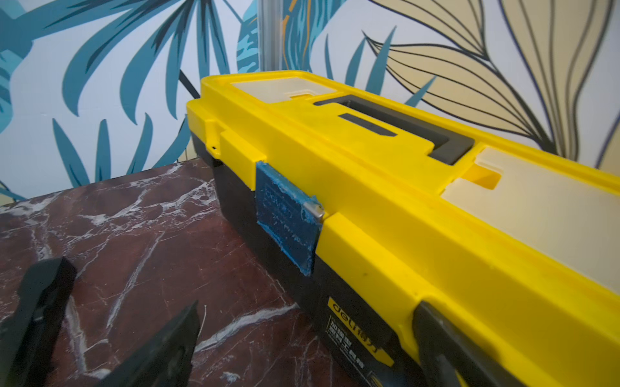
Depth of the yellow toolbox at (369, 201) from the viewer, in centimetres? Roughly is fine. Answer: 10 centimetres
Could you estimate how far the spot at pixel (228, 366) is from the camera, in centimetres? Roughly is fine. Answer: 19 centimetres
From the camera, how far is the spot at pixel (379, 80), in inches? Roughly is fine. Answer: 11 inches
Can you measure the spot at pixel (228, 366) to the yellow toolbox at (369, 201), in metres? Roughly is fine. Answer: 0.20 metres
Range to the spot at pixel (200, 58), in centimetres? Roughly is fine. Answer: 39 centimetres
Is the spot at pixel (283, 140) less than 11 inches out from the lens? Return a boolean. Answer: true
